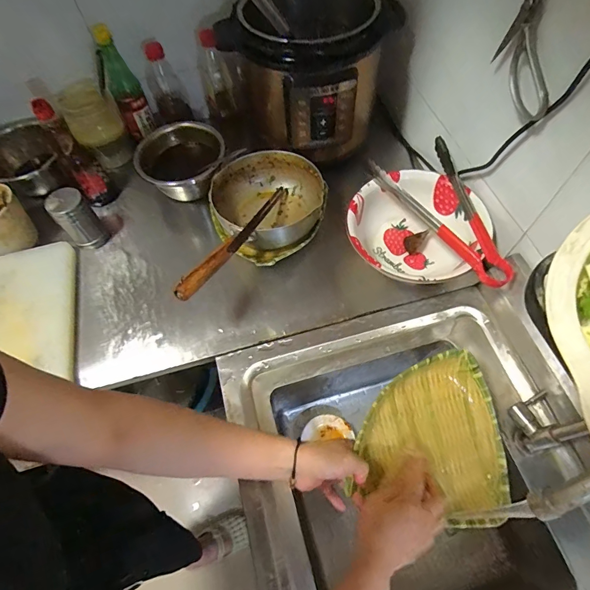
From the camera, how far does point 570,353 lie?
0.209 metres

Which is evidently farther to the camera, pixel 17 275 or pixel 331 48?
pixel 17 275

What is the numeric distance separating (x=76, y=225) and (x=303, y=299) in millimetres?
419

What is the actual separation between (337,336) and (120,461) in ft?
1.176

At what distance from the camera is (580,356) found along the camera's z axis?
0.679 ft

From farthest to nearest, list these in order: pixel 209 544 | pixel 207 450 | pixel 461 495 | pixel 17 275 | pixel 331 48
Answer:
pixel 209 544 > pixel 17 275 > pixel 331 48 > pixel 461 495 > pixel 207 450

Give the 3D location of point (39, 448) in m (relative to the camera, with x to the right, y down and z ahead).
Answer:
(-0.204, 0.123, 0.300)

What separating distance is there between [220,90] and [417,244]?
559 mm

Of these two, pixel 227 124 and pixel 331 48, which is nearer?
pixel 331 48

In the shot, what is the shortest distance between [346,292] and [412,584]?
49.2cm

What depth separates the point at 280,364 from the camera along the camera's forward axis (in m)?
0.602

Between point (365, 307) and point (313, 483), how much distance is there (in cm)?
30.1

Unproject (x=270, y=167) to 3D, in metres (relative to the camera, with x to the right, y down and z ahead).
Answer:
(-0.047, -0.249, 0.739)

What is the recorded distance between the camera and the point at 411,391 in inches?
20.37

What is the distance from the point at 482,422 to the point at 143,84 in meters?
0.843

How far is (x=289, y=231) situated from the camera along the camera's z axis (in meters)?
0.643

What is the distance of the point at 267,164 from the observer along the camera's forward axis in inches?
28.89

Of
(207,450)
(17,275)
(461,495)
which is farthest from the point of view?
(17,275)

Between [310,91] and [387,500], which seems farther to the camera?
[310,91]

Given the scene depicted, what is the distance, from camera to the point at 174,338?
0.626m

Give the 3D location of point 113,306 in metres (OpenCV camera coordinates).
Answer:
(-0.316, 0.020, 0.657)

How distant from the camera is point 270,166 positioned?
73.7 cm

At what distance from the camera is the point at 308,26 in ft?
2.302
